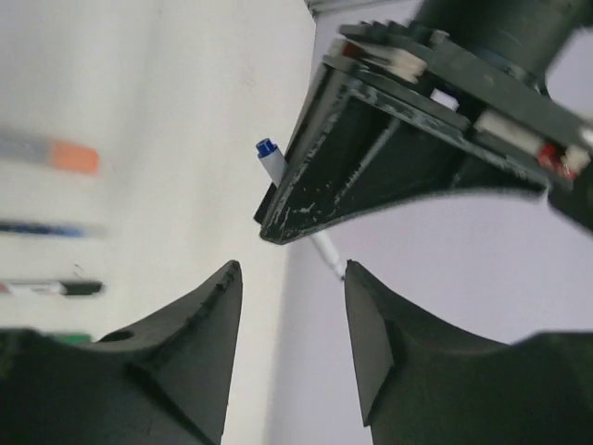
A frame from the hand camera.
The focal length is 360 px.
Question: Can you tell how far the spot at 257,167 is from the camera?
Answer: Approximately 61.7 cm.

Question: i need the depth for the spot at 65,311
Answer: Approximately 32.8 cm.

Question: Verify: the spot at 408,307 has smaller depth from the camera than the spot at 249,350.
Answer: Yes.

Question: Give the depth of the spot at 383,355 relative to the camera.
Answer: Approximately 8.7 cm.

Question: Between the spot at 226,398 and the spot at 465,276, what's closest to the camera?
Answer: The spot at 226,398.

